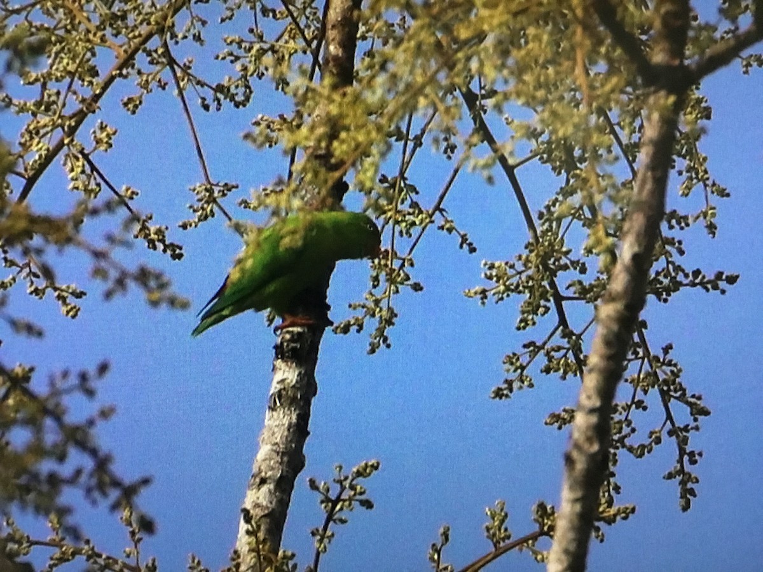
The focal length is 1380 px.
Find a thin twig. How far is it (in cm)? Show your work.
Location: (194, 132)
Opposite edges: (164, 40), (239, 232)
Span in the image = √((239 − 164)² + (232 − 40)²) = 206 px
Real span ≈ 12.0 cm
Depth = focal length × real span ÷ span in the image = 1380 × 12.0 ÷ 206 = 80.4 cm
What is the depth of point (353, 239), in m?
0.815
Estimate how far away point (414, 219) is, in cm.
75.5
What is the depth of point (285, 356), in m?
0.754
